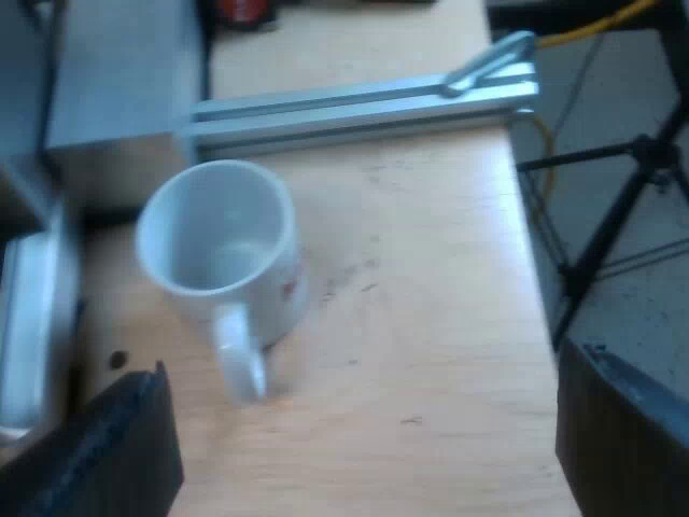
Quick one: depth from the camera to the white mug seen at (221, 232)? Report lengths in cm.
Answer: Its depth is about 41.5 cm.
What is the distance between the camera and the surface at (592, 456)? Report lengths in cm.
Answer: About 9.7 cm from the camera.
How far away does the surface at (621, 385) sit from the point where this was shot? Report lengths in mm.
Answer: Roughly 89 mm from the viewpoint.
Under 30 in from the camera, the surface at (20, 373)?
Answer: yep
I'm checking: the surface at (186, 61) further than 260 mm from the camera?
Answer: yep
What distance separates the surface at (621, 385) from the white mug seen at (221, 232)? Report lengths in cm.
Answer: Around 34.9 cm.
